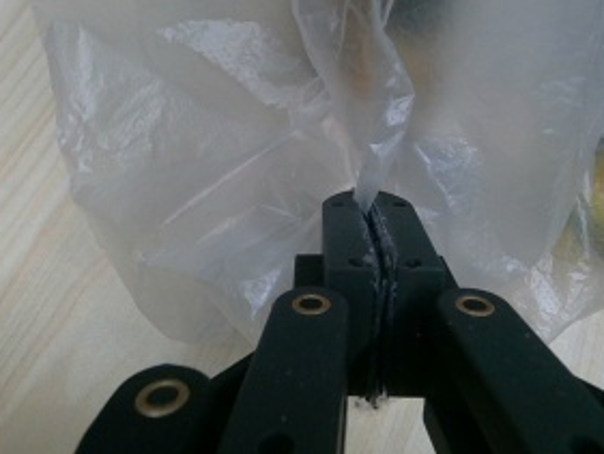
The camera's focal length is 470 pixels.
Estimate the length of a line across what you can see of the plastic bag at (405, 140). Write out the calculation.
Physical span ≈ 18.2 cm
Edge pixels: (59, 140), (596, 140)
Span in pixels = 596 - 59 = 537 px
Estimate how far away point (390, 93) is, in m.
0.129
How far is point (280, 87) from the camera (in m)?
0.175
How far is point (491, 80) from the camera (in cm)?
13.1
